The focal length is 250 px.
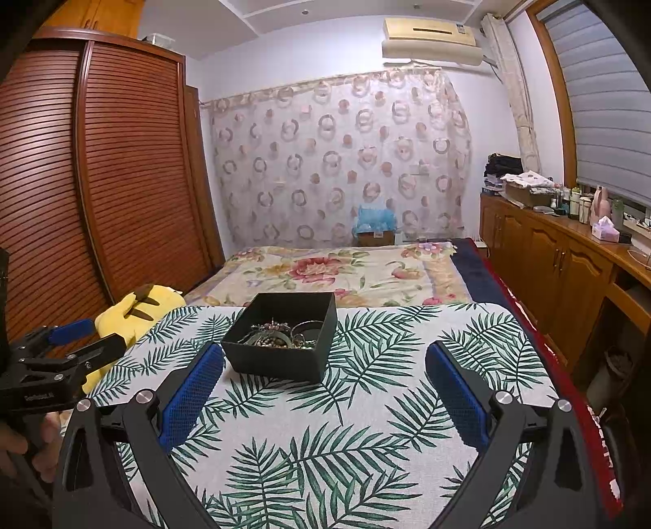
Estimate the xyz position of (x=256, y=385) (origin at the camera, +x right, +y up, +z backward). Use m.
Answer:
(-0.087, -0.142, -0.292)

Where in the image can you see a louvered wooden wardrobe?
(102, 171)

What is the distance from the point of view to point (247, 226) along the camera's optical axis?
231.3cm

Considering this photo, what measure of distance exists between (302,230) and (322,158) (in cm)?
66.8

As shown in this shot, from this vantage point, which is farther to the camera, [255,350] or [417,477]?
[255,350]

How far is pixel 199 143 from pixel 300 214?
1.218 m

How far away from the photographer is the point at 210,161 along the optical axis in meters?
2.065

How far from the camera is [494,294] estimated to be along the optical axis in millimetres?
854

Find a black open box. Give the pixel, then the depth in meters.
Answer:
(281, 360), 0.282 meters

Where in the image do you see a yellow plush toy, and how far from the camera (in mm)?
(134, 309), 634 mm

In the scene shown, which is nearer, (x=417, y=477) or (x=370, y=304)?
(x=417, y=477)

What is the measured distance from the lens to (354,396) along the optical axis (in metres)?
0.262

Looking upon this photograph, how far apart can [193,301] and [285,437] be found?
905 millimetres

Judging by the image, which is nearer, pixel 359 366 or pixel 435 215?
pixel 359 366

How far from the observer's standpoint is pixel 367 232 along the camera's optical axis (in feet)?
6.554

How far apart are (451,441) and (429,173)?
209.7 centimetres

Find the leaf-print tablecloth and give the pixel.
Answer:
[350, 431]

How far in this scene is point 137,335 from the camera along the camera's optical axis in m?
0.572

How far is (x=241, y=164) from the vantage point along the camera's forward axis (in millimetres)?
2071

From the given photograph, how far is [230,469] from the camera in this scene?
18.2 centimetres

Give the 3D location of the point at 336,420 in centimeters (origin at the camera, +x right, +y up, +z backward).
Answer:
(1.3, -15.5, -23.5)
